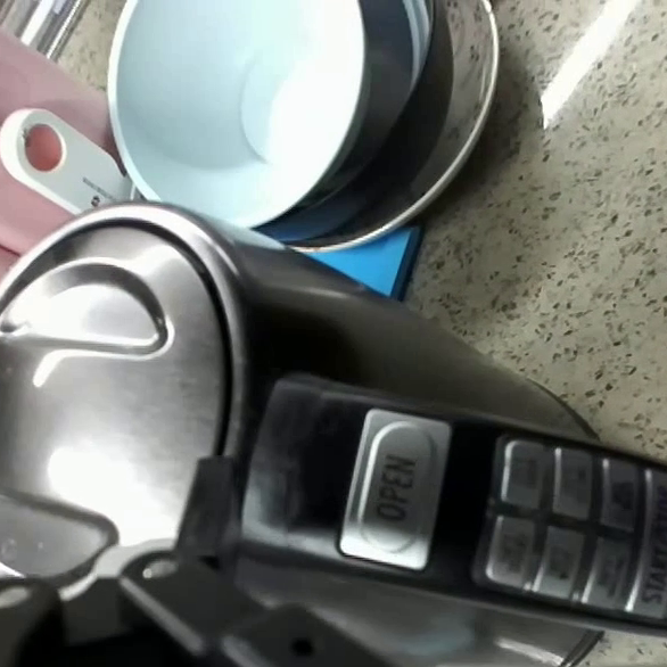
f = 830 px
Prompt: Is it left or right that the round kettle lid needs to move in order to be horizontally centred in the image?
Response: right

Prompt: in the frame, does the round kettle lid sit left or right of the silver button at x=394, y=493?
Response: left

